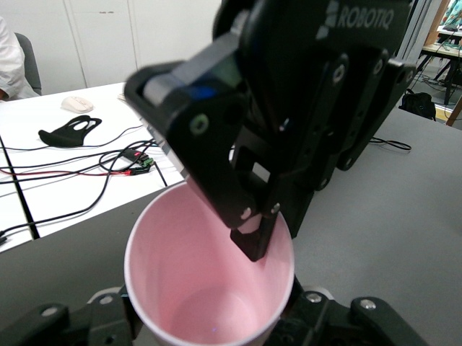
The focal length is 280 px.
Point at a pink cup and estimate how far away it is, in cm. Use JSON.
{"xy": [198, 292], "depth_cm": 18.9}
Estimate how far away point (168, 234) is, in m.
0.155
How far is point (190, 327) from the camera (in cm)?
17.2
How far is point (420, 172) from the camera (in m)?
0.699
